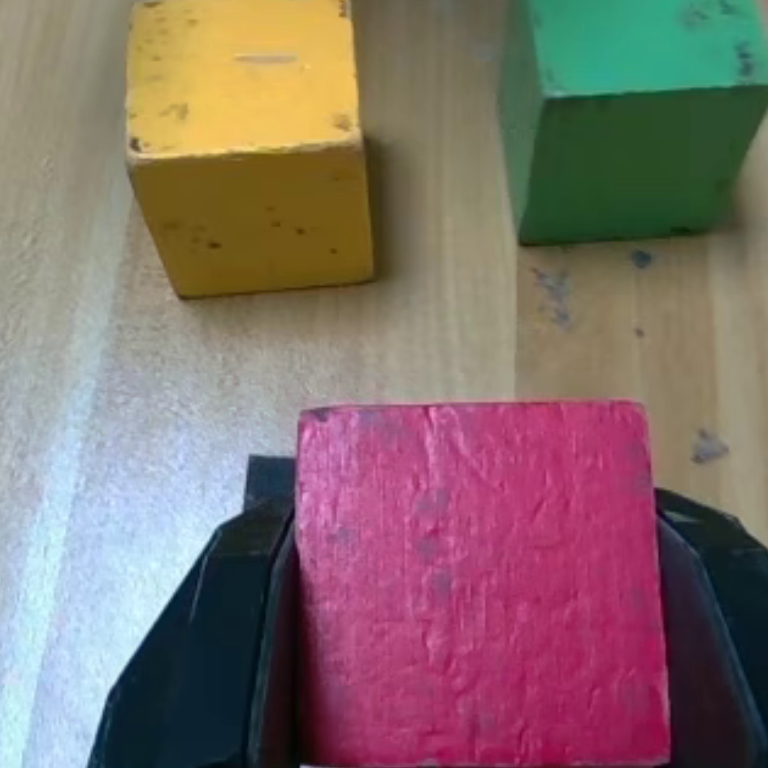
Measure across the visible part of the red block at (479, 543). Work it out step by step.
Actual size: about 4.0 cm
Endpoints: (476, 402), (486, 765)
Size in the image = sqrt((486 - 476)^2 + (765 - 402)^2) = 363 px
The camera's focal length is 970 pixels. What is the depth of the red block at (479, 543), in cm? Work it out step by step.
Depth = focal length * actual size / size in the image = 970 * 4.0 / 363 = 10.7 cm
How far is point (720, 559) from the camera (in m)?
0.099
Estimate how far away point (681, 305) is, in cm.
18.7
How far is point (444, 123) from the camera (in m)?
0.206
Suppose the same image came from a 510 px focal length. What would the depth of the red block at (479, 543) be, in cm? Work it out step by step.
Depth = focal length * actual size / size in the image = 510 * 4.0 / 363 = 5.6 cm
